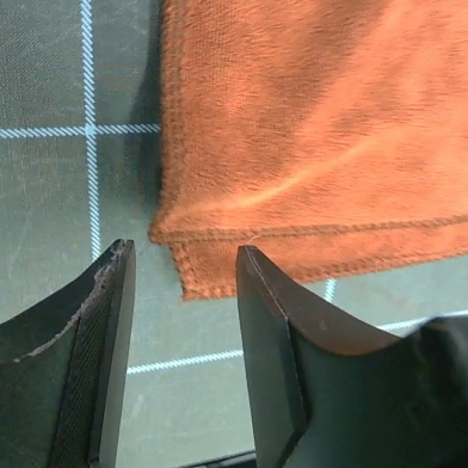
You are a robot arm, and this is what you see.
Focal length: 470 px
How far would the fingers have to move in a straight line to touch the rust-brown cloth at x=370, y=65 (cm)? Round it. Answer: Around 10 centimetres, I'd say.
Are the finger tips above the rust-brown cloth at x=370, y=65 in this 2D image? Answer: No.
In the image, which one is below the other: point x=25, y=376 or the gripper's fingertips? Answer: Point x=25, y=376 appears below the gripper's fingertips in the image.
